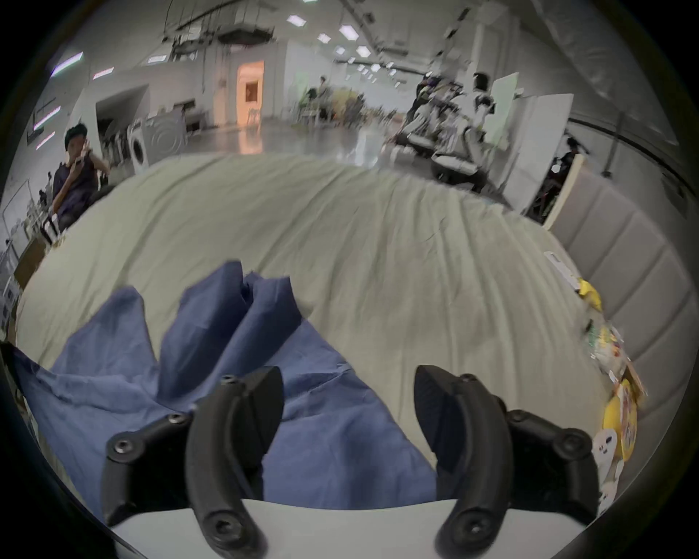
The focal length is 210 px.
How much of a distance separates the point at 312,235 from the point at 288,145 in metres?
3.53

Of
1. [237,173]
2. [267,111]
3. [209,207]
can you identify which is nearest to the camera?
[209,207]

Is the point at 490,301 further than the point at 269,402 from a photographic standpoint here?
Yes

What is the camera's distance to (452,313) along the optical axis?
25.9 centimetres

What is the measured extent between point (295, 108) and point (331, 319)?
6.99m

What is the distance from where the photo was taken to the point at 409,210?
448 millimetres

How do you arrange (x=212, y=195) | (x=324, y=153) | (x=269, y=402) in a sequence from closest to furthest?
(x=269, y=402), (x=212, y=195), (x=324, y=153)

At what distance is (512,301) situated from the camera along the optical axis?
0.954ft

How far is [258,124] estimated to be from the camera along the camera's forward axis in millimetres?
4571

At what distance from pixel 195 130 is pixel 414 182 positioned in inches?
294.56

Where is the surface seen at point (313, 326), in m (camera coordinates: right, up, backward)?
(-0.040, -0.052, -0.222)

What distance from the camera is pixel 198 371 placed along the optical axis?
154 mm

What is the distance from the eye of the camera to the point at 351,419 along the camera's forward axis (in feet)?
0.52

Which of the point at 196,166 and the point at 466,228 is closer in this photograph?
the point at 466,228

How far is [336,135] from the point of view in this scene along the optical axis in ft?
12.05

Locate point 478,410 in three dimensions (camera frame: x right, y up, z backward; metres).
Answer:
(0.047, -0.048, -0.056)

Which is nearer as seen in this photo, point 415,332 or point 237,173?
point 415,332

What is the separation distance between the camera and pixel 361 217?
0.40m

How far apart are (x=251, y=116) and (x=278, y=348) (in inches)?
275.32

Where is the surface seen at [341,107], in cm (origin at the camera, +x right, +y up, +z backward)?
(-23.9, 483.4, -446.9)

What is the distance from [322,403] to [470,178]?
102.82 inches

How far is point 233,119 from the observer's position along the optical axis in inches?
181.96

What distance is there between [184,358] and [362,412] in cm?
17.8
